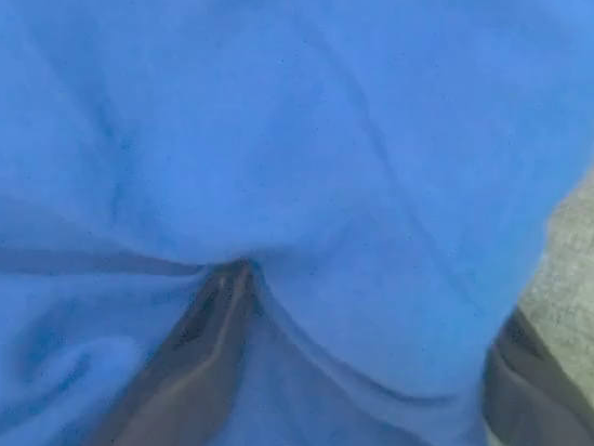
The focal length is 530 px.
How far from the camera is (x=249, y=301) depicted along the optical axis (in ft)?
0.32

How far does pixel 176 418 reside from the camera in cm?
7.4

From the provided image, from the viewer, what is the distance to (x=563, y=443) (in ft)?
0.22

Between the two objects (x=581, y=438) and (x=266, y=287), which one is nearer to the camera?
(x=581, y=438)

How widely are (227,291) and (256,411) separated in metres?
0.02

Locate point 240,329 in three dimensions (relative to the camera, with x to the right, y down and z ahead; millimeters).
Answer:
(-10, 19, 94)

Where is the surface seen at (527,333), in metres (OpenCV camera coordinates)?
(0.038, 0.018, 0.085)

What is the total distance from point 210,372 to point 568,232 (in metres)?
0.06

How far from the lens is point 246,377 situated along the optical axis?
0.10 m

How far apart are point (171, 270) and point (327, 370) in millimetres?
33

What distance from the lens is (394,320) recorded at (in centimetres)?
8.1

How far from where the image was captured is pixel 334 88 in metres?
0.08

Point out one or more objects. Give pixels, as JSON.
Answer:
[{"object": "blue garment", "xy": [75, 113]}]

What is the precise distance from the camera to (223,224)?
88 millimetres

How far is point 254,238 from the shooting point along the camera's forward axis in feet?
0.29

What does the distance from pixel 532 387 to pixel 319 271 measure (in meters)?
0.04

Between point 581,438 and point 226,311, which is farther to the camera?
point 226,311
